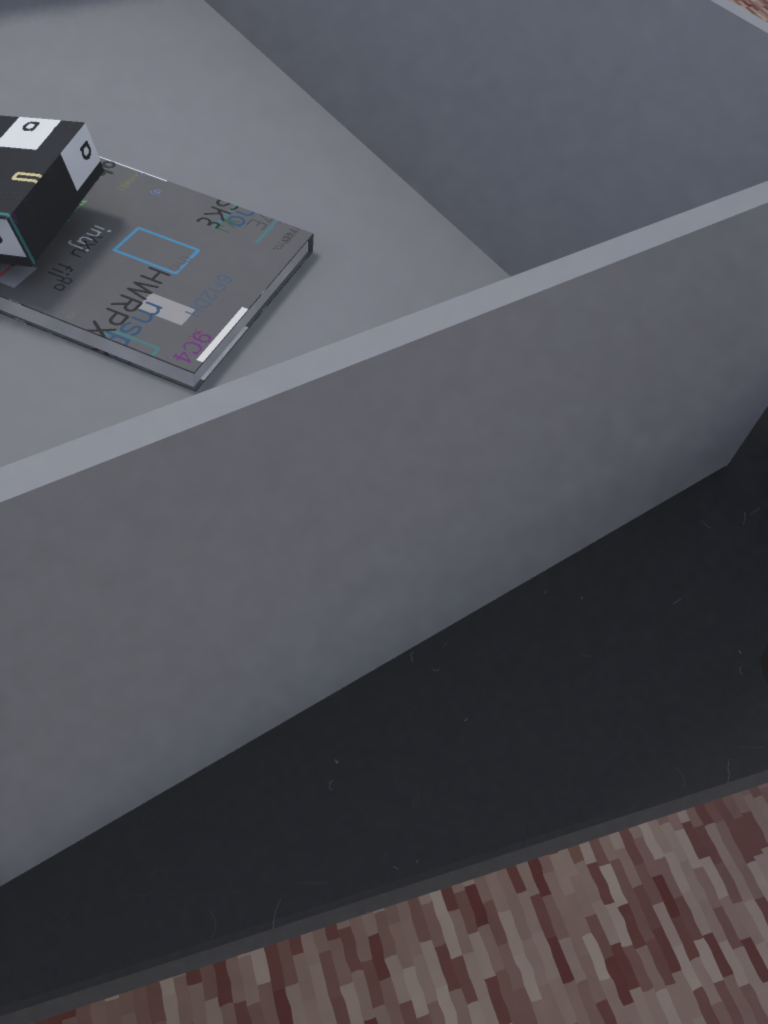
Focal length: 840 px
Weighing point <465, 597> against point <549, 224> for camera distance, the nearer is point <465, 597>.
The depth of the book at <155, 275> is 42 centimeters.
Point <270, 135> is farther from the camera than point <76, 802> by 28 centimeters.
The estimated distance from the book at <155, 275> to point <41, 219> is 6 centimeters.
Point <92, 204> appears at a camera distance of 45 centimeters.
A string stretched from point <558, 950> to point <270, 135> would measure 101 centimeters.
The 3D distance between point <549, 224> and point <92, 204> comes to 24 centimeters.
